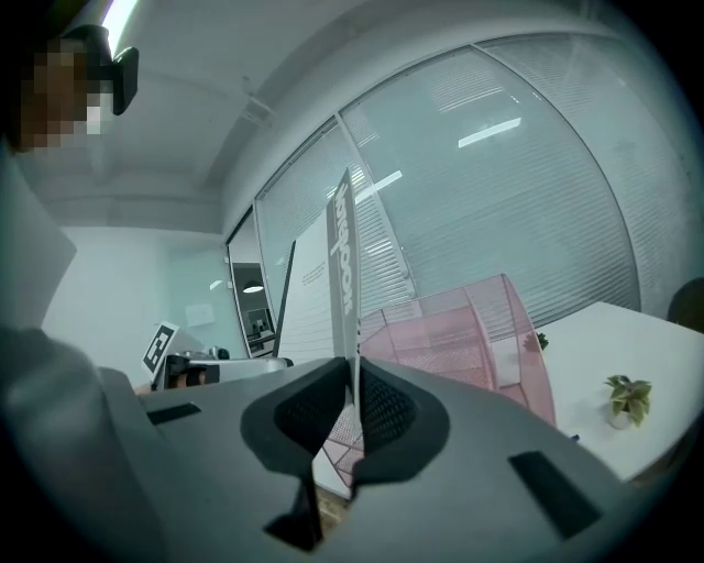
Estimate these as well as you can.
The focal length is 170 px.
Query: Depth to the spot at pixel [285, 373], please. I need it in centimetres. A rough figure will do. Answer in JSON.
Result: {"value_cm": 8}
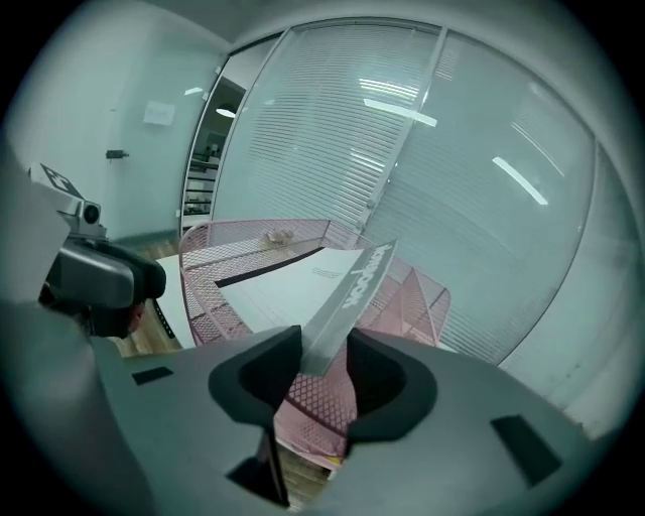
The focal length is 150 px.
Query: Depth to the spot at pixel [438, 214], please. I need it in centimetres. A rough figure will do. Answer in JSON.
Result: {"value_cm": 49}
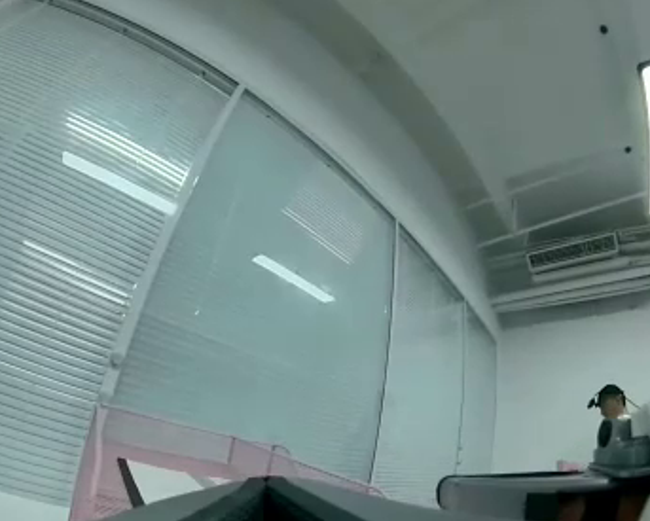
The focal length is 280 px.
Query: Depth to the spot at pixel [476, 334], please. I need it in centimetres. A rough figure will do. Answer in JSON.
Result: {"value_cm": 239}
